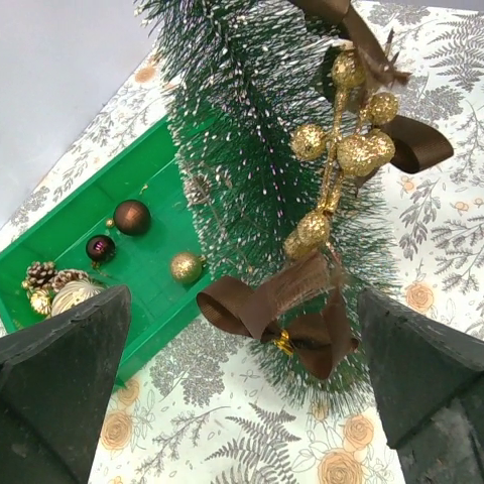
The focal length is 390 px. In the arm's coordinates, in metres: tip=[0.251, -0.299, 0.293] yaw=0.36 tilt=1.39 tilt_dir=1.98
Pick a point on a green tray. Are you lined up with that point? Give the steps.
Green tray: at (169, 239)
Where the gripper would land, going straight down: (317, 402)
Offset right in the picture ≈ -0.175 m
Offset up in the picture ≈ 0.206 m
Picture right, in the arm's axes = (cos(yaw), sin(yaw)) = (cos(0.36), sin(0.36)) = (0.936, 0.352)
Picture up, in the arm's axes = (-sin(yaw), cos(yaw)) = (-0.352, 0.936)
Move = offset right · picture right + offset up · picture up = -0.175 · (0.936, 0.352) + 0.206 · (-0.352, 0.936) = (-0.236, 0.131) m
Target = tip + move = (0.251, -0.299) + (-0.236, 0.131) = (0.015, -0.168) m
Length of the move = √((-0.236)² + 0.131²) = 0.270 m
Lined up (within 0.02 m)? 0.270 ≥ 0.02, so no
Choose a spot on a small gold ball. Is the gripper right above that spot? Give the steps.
Small gold ball: at (186, 262)
Where the gripper would land, going straight down: (317, 402)
Offset right in the picture ≈ -0.133 m
Offset up in the picture ≈ 0.151 m
Picture right, in the arm's axes = (cos(yaw), sin(yaw)) = (cos(0.36), sin(0.36)) = (0.936, 0.352)
Picture up, in the arm's axes = (-sin(yaw), cos(yaw)) = (-0.352, 0.936)
Move = offset right · picture right + offset up · picture up = -0.133 · (0.936, 0.352) + 0.151 · (-0.352, 0.936) = (-0.178, 0.095) m
Target = tip + move = (0.251, -0.299) + (-0.178, 0.095) = (0.073, -0.204) m
Length of the move = √((-0.178)² + 0.095²) = 0.202 m
Lined up (within 0.02 m)? 0.202 ≥ 0.02, so no
